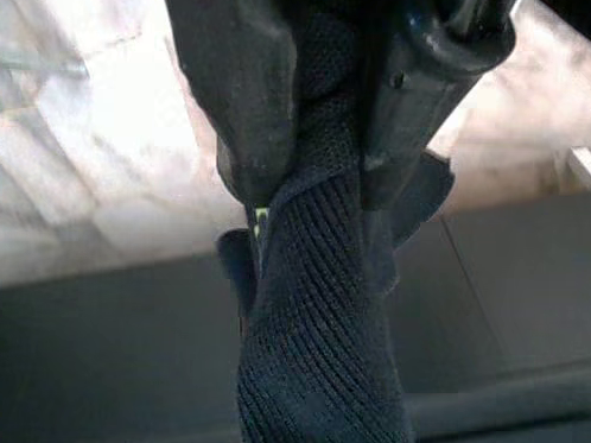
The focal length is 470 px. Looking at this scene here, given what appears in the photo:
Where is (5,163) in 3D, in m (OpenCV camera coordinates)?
(-0.584, -0.117, 0.958)

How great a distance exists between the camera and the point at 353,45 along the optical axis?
0.222 ft

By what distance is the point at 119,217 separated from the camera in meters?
1.078

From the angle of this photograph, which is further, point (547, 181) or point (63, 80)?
point (547, 181)

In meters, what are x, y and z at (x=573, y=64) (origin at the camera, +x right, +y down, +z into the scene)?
(0.540, -0.305, 0.902)

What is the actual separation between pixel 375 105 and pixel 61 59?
35.34 inches

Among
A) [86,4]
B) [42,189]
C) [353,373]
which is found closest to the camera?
[353,373]

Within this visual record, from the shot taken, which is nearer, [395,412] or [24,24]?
[395,412]

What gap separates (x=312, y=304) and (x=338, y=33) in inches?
1.53

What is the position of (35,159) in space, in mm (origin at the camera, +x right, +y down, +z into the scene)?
(-521, -123, 951)

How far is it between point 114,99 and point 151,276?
1.090ft

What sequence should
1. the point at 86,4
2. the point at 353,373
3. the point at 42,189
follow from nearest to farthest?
the point at 353,373, the point at 86,4, the point at 42,189

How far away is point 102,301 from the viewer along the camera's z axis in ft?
2.733

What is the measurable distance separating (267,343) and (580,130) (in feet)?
3.803

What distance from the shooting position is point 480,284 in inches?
28.88

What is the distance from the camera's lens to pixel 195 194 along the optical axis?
1.052 meters

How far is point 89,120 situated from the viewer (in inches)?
35.50

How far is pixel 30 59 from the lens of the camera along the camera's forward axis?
81.5 cm

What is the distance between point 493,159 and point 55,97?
0.910 meters

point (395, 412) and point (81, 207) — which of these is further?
point (81, 207)

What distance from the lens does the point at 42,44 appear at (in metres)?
0.799

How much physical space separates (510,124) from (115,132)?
2.653 ft

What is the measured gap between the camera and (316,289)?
2.74 inches
